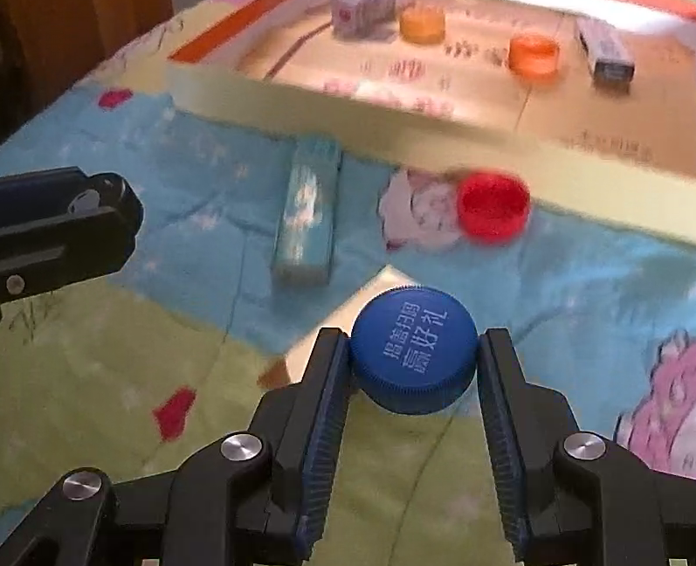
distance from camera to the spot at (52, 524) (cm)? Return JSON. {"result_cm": 6.6}
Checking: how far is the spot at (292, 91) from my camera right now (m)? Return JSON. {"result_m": 0.238}
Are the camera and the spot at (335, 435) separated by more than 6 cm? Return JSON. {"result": true}
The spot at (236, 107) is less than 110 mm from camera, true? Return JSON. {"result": false}
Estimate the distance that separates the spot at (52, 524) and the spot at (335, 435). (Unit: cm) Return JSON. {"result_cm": 5.7}
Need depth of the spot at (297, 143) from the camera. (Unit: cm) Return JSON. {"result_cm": 24.6}
